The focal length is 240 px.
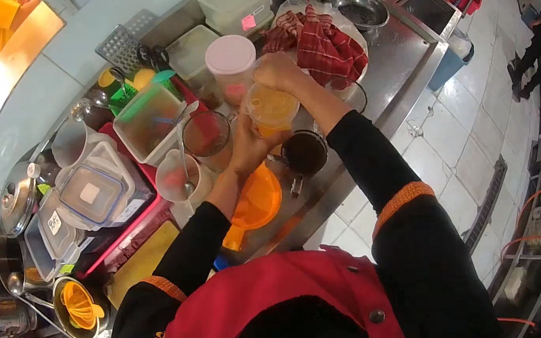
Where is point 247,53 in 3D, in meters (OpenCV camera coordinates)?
(-0.041, -0.225, 0.437)

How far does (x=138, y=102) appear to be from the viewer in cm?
45.0

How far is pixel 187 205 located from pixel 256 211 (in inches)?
5.88

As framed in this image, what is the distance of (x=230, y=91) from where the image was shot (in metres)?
0.544

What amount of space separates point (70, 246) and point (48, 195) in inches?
5.35

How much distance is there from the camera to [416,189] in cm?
24.9

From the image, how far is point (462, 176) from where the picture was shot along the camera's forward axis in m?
1.366

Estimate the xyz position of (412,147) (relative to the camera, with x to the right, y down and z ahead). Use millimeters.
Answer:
(959, -137, 1428)

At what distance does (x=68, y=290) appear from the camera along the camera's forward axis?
423mm

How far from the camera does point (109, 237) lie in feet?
1.609

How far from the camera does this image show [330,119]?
0.331m

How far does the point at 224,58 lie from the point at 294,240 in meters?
0.394

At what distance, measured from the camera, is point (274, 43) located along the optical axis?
511 mm

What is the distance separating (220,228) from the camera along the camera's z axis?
0.374 metres

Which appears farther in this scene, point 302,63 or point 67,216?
point 302,63

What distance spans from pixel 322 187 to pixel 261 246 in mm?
193

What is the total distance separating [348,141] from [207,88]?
0.398 meters

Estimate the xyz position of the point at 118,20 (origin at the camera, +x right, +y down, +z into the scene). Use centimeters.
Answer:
(-35.8, -36.4, 42.2)

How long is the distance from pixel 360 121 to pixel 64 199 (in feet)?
1.831
